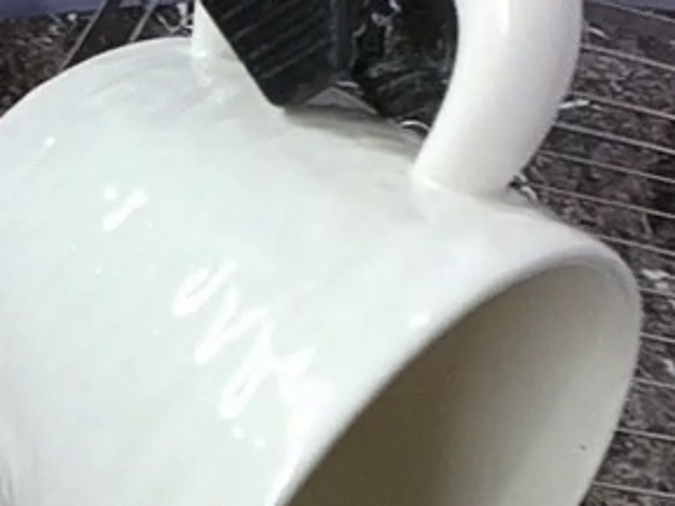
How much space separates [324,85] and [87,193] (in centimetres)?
3.4

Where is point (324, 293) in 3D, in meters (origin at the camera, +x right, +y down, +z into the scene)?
(-0.001, 0.004, 0.083)

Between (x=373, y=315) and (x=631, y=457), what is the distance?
1.138 feet

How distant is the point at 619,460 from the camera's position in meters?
0.379

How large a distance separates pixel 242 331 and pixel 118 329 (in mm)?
16

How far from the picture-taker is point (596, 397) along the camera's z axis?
0.403 ft

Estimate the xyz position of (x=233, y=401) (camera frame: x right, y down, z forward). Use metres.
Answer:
(-0.010, 0.015, 0.080)

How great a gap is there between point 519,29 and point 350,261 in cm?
3.4

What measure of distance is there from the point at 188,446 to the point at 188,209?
1.13 inches

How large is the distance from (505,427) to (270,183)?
0.222 feet

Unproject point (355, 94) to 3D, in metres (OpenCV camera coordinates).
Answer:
(0.003, -0.023, 0.114)

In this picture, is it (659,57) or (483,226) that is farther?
(659,57)

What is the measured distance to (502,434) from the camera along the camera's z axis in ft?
0.448

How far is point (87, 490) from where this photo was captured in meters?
0.087

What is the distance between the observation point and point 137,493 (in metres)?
0.082

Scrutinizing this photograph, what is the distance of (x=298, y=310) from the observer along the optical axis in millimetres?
82

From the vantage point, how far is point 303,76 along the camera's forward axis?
10.2cm

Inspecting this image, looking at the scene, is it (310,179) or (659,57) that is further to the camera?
(659,57)

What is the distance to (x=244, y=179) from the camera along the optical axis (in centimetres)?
9.6

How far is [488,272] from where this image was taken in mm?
86
